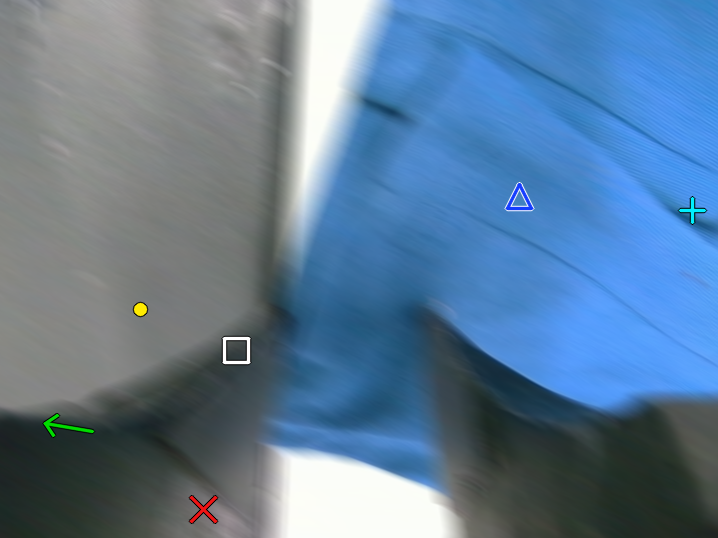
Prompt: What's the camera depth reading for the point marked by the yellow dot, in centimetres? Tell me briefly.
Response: About 14.9 centimeters.

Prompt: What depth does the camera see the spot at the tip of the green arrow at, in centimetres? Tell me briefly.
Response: About 4.2 centimeters.

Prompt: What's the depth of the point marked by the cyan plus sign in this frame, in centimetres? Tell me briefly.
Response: Roughly 11.8 centimeters from the viewpoint.

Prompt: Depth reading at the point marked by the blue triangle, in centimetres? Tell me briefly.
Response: That's 11.5 centimeters.

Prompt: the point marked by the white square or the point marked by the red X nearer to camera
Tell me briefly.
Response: The point marked by the red X is in front.

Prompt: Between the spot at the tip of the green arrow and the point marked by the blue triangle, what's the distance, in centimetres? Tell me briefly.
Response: They're about 10.7 centimeters apart.

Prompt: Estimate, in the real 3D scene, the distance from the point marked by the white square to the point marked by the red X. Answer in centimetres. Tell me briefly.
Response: It's about 3.7 centimeters.

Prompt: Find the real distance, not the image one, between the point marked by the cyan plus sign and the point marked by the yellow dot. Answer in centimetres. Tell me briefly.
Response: Just about 17.1 centimeters.

